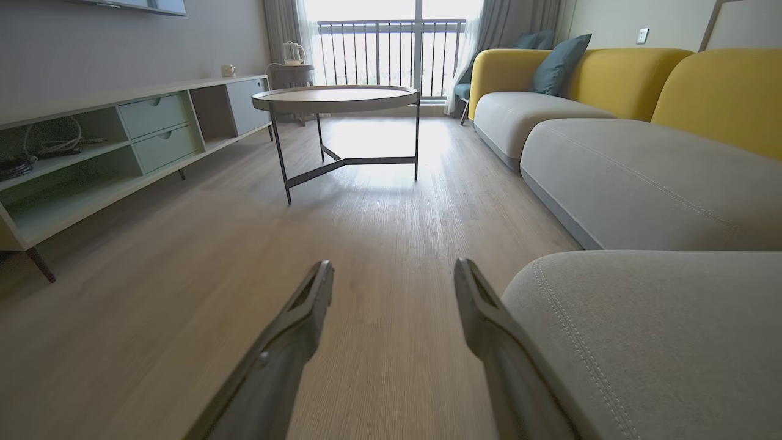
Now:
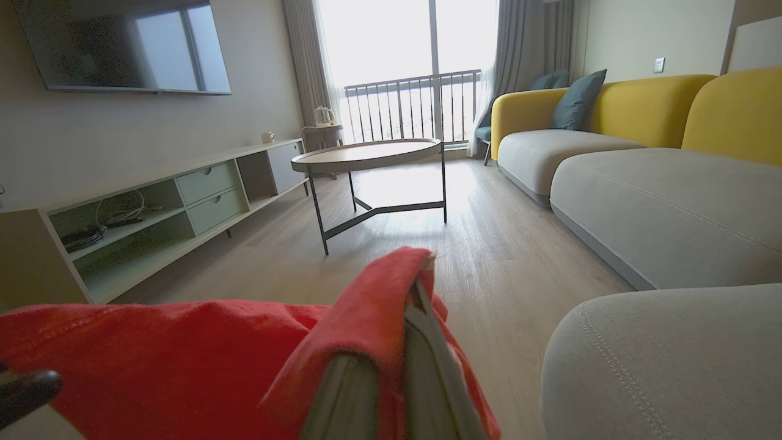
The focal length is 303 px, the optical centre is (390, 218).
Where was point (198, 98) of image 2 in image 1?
[147, 16]
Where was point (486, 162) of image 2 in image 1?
[462, 122]
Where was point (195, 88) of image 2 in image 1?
[144, 4]
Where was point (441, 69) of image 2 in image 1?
[424, 14]
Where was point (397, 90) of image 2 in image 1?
[375, 32]
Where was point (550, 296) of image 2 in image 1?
[507, 255]
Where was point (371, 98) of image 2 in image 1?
[347, 38]
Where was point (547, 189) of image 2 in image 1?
[519, 152]
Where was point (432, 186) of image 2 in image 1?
[404, 141]
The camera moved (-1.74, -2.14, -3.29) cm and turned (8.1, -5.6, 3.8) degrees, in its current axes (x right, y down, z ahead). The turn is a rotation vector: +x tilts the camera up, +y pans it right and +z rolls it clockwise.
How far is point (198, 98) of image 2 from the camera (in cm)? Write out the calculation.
In image 1: (147, 16)
Lens distortion: too large to triangulate
Depth by eye ≈ 191.7 cm
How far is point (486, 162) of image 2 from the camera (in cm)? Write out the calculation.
In image 1: (462, 122)
Lens distortion: small
With the camera's turn undone = (462, 122) rotated by (-8.1, 5.6, -3.8) degrees = (486, 160)
Shift in y = 160 - 162 = -2 px, too small to triangulate
Depth by eye ≈ 297.1 cm
